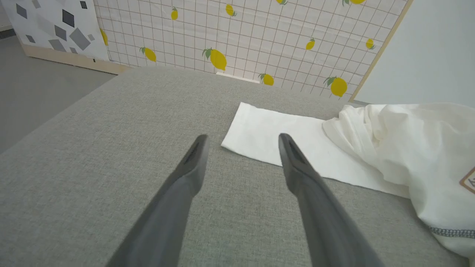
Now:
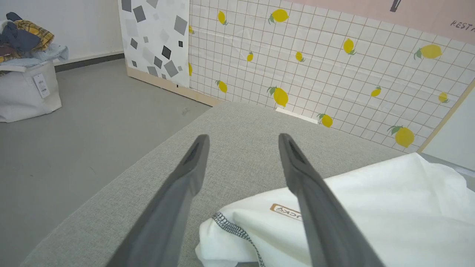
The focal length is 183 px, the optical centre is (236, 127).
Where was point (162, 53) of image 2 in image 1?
[63, 20]
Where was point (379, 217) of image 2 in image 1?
hidden
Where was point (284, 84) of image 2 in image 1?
[219, 44]
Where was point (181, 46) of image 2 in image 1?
[85, 7]
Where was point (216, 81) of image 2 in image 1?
[141, 49]
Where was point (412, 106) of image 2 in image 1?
[343, 56]
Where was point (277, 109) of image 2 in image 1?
[217, 74]
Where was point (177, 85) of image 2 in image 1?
[94, 59]
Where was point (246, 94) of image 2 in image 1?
[180, 61]
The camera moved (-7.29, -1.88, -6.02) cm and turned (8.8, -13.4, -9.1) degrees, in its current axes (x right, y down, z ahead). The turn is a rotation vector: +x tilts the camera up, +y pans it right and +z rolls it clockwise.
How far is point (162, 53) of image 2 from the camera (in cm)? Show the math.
Match in image 1: (63, 20)
Lens distortion: too large to triangulate
Depth by eye ≈ 113.0 cm
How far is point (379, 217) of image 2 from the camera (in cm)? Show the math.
Match in image 1: hidden, so can't triangulate
Depth by eye ≈ 22.6 cm
